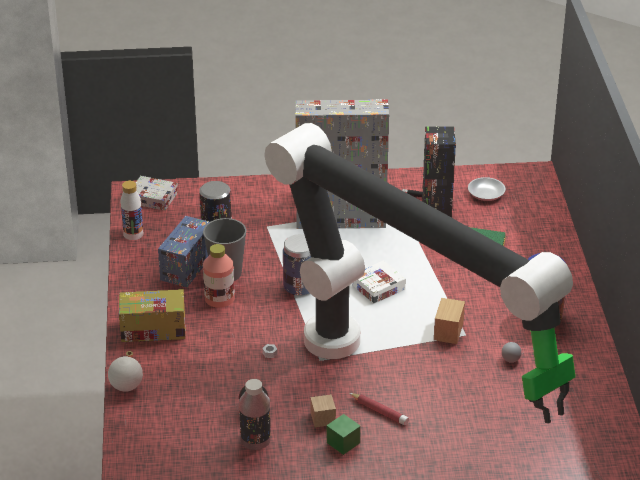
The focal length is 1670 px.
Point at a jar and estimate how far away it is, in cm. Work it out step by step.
Position in the image: (292, 263)
Edges: (297, 234), (297, 294)
Span in pixels = 294 - 234 = 60 px
True span ≈ 12.5 cm
Depth = focal length · true span / span in pixels = 1670 · 12.5 / 60 = 347.9 cm
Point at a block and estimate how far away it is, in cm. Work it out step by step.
Position in the image: (343, 434)
Edges: (329, 424), (357, 444)
Span in pixels = √((357 - 329)² + (444 - 424)²) = 34 px
True span ≈ 6.4 cm
Depth = focal length · true span / span in pixels = 1670 · 6.4 / 34 = 314.4 cm
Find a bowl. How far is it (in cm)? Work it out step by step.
Position in the image: (486, 188)
Edges: (468, 189), (504, 189)
Span in pixels = 504 - 468 = 36 px
True span ≈ 8.0 cm
Depth = focal length · true span / span in pixels = 1670 · 8.0 / 36 = 371.1 cm
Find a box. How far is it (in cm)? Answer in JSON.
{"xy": [380, 282], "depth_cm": 342.9}
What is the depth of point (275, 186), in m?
3.759
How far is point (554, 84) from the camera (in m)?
5.756
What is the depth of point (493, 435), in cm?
311.1
